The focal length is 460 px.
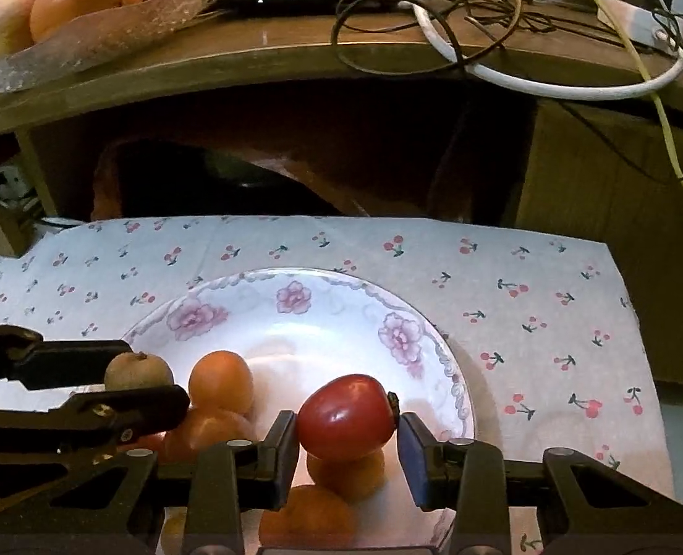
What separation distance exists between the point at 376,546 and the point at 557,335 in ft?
0.49

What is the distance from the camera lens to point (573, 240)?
28.6 cm

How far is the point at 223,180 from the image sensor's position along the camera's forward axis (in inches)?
16.54

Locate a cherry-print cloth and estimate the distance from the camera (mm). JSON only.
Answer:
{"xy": [533, 303], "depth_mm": 251}

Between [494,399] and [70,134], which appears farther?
[70,134]

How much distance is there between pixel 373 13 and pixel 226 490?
1.052ft

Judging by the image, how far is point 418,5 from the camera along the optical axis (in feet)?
0.81

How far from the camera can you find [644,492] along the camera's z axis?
61 millimetres

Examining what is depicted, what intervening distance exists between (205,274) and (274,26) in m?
0.18

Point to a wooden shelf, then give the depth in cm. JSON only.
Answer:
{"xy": [285, 56], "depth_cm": 24.3}

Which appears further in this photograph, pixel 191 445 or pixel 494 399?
pixel 494 399

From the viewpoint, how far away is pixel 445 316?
250 mm

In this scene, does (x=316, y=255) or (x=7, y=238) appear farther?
(x=7, y=238)

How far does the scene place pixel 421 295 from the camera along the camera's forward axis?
0.863 feet

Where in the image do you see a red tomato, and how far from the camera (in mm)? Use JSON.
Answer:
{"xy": [345, 418], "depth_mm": 130}

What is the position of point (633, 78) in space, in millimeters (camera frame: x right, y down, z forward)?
(172, -123, 215)

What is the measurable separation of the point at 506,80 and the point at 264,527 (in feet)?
0.78

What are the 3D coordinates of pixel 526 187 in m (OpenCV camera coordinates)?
(0.122, -0.061, 0.284)

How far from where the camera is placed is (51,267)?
325 millimetres

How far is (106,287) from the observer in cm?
30.1
